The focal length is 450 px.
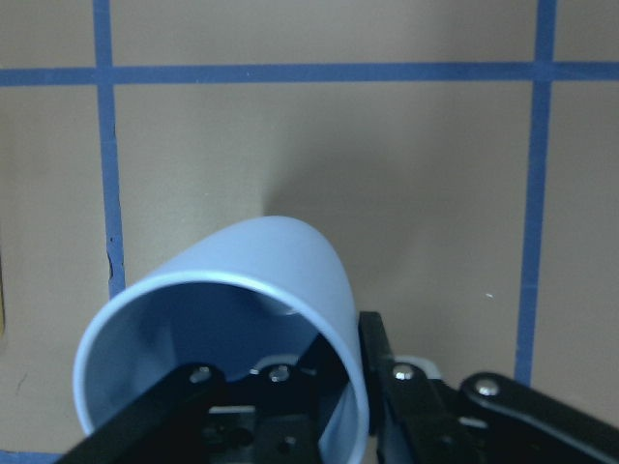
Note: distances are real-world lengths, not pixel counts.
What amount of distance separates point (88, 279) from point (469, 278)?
0.23 metres

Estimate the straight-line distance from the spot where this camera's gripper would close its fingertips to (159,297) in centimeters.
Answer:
7.0

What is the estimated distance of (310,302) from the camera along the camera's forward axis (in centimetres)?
12.3

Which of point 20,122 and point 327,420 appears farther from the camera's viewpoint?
point 20,122

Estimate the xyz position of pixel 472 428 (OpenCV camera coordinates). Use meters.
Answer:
(0.034, 0.044, 0.100)

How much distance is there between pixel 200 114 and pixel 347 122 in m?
0.09

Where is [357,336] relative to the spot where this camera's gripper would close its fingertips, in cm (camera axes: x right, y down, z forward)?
(0.1, -0.5, -1.8)

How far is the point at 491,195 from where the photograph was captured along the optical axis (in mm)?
257

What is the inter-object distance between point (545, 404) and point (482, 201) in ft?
0.57

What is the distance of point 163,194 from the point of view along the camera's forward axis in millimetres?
270

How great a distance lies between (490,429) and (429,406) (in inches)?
0.61

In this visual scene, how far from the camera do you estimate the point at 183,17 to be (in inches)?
9.96

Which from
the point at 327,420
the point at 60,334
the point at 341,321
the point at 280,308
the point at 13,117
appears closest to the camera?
the point at 327,420

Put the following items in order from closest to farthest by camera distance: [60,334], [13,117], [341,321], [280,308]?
[341,321], [280,308], [13,117], [60,334]

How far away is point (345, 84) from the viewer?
0.25m

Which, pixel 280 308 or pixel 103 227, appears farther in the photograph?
pixel 103 227

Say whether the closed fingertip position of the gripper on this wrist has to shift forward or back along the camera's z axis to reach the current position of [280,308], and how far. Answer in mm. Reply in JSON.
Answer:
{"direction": "forward", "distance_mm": 82}

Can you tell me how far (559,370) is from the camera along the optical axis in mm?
270

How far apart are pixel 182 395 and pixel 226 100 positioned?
0.19 meters

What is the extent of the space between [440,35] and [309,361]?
0.20 meters

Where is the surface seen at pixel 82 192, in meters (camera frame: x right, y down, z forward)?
(-0.142, -0.023, 0.273)

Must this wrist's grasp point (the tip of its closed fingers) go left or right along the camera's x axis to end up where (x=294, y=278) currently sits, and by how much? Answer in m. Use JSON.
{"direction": "left", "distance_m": 0.018}

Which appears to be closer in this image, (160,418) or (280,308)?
(160,418)

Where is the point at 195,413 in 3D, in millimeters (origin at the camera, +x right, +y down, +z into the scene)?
(-26, 40, 98)

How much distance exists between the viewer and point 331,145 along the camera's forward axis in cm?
25.9

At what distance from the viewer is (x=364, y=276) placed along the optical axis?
0.27 metres

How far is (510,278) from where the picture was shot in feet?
0.86
